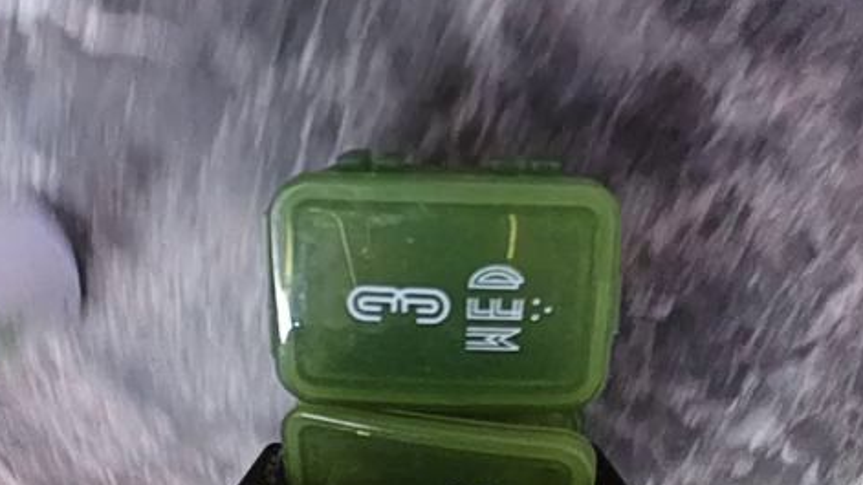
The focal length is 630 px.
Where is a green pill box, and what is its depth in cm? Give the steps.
Pixel: (442, 291)
Edge pixels: (274, 287), (618, 293)
Size in pixels = √((618 - 274)² + (293 - 287)²) = 344 px
Real size ≈ 4.2 cm
Distance from the camera = focal length · real size / size in pixels = 630 · 4.2 / 344 = 7.7 cm
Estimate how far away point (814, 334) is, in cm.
10.9
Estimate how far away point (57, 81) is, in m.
0.108
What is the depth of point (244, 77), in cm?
10.7
